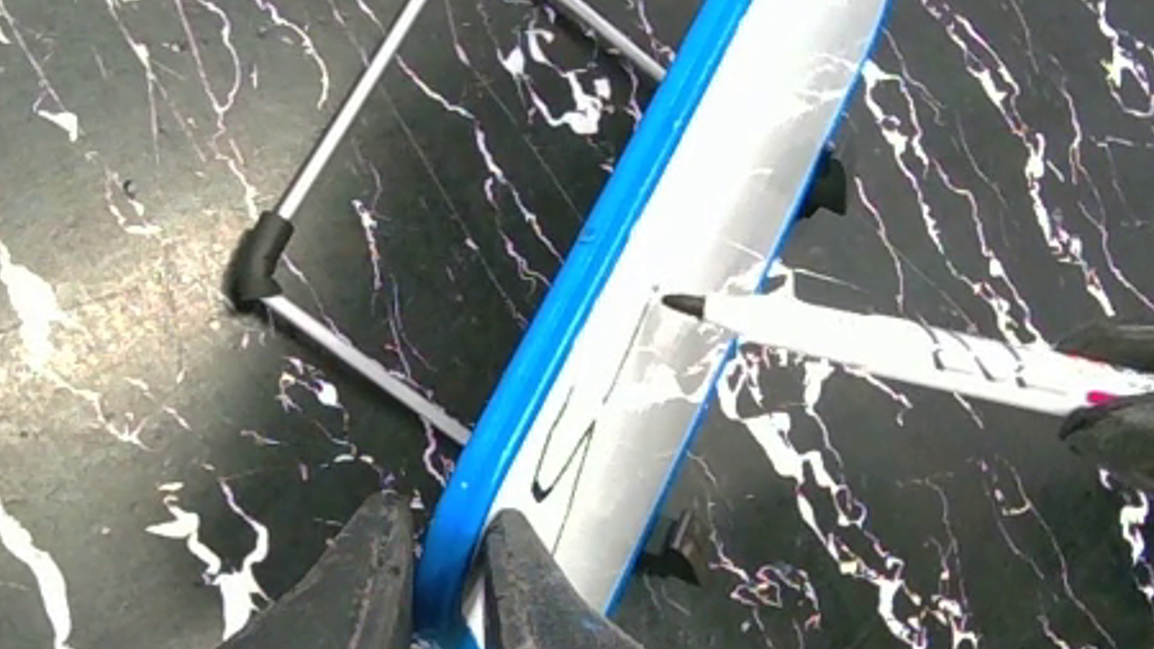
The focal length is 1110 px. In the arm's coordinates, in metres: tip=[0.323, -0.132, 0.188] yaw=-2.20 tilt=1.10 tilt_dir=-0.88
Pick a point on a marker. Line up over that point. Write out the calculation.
Marker: at (1029, 378)
Where the gripper would land: (180, 547)
Gap right in the picture ~ 0.101 m
Gap up in the picture ~ 0.025 m
Picture right, in the arm's axes = (cos(yaw), sin(yaw)) = (cos(-2.20), sin(-2.20)) = (-0.589, -0.808)
Picture up, in the arm's axes = (-sin(yaw), cos(yaw)) = (0.808, -0.589)
Move = gap right * picture right + gap up * picture up = 0.101 * (-0.589, -0.808) + 0.025 * (0.808, -0.589) = (-0.039, -0.096) m
Goal = tip + move = (0.323, -0.132) + (-0.039, -0.096) = (0.284, -0.228) m
Length of the move = sqrt((-0.039)**2 + (-0.096)**2) = 0.104 m
Lined up already (within 0.02 m)? 0.104 >= 0.02, so no
